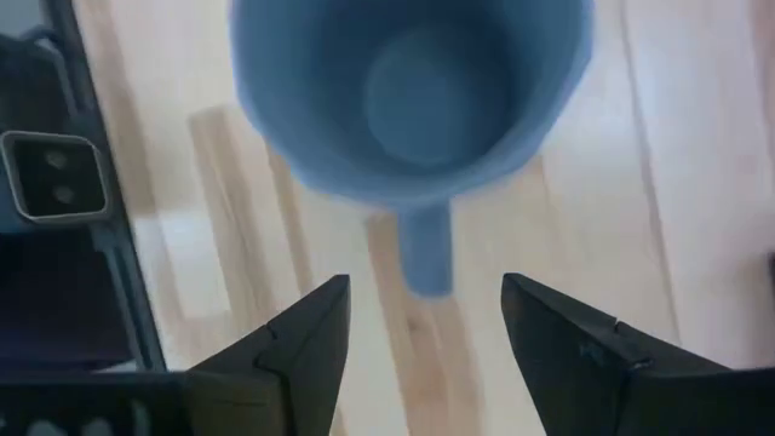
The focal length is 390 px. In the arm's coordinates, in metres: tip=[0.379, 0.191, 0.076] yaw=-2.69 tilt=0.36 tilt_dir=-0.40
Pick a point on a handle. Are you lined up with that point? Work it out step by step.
Handle: at (424, 222)
Where the gripper would land: (452, 244)
Offset right in the image ~ -0.014 m
Offset up in the image ~ 0.010 m
Image right, in the arm's axes = (cos(yaw), sin(yaw)) = (cos(-2.69), sin(-2.69)) = (-0.900, -0.436)
Image up, in the arm's axes = (-sin(yaw), cos(yaw)) = (0.436, -0.900)
Move = offset right * image right + offset up * image up = -0.014 * (-0.900, -0.436) + 0.010 * (0.436, -0.900) = (0.017, -0.003) m
Target = tip + move = (0.379, 0.191) + (0.017, -0.003) = (0.396, 0.188) m
Distance to move = sqrt(0.017**2 + (-0.003)**2) = 0.017 m
Lined up (within 0.02 m)? 0.017 < 0.02, so yes
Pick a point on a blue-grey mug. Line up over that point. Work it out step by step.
Blue-grey mug: at (405, 92)
Where the gripper would land: (452, 244)
Offset right in the image ~ -0.023 m
Offset up in the image ~ 0.071 m
Image right, in the arm's axes = (cos(yaw), sin(yaw)) = (cos(-2.69), sin(-2.69)) = (-0.900, -0.436)
Image up, in the arm's axes = (-sin(yaw), cos(yaw)) = (0.436, -0.900)
Move = offset right * image right + offset up * image up = -0.023 * (-0.900, -0.436) + 0.071 * (0.436, -0.900) = (0.052, -0.054) m
Target = tip + move = (0.379, 0.191) + (0.052, -0.054) = (0.431, 0.137) m
Distance to move = sqrt(0.052**2 + (-0.054)**2) = 0.075 m
Lined up before the move (within 0.02 m)? 0.075 >= 0.02, so no
